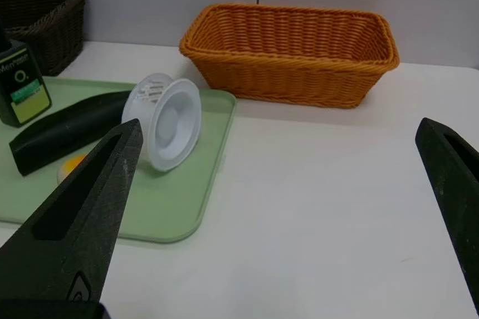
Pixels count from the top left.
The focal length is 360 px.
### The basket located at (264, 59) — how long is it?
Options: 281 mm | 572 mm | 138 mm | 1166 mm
281 mm

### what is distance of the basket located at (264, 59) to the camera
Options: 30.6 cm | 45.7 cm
45.7 cm

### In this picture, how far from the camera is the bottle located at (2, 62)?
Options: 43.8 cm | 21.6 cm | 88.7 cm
43.8 cm

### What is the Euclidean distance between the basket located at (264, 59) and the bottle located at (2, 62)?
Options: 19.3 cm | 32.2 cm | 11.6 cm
32.2 cm

